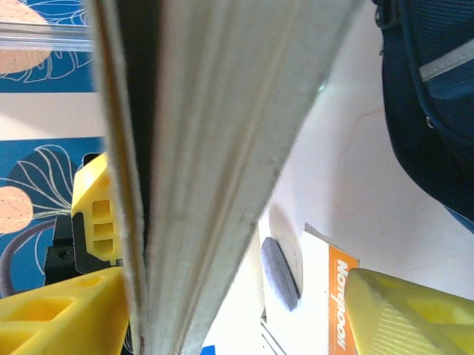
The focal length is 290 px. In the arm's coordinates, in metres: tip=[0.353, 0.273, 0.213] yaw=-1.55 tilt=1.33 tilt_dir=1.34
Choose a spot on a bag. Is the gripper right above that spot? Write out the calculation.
Bag: at (428, 33)
Going straight down, the gripper lands: right of the picture
Offset right in the picture ≈ -0.071 m
Offset up in the picture ≈ 0.100 m
Picture right, in the arm's axes = (cos(yaw), sin(yaw)) = (cos(-1.55), sin(-1.55)) = (0.021, -1.000)
Picture up, in the arm's axes = (-sin(yaw), cos(yaw)) = (1.000, 0.021)
Move = offset right × picture right + offset up × picture up = -0.071 × (0.021, -1.000) + 0.100 × (1.000, 0.021) = (0.099, 0.073) m
New position = tip + move = (0.353, 0.273) + (0.099, 0.073) = (0.452, 0.346) m
Distance to move = √(0.099² + 0.073²) = 0.123 m
Lined up (within 0.02 m)? 0.123 ≥ 0.02, so no
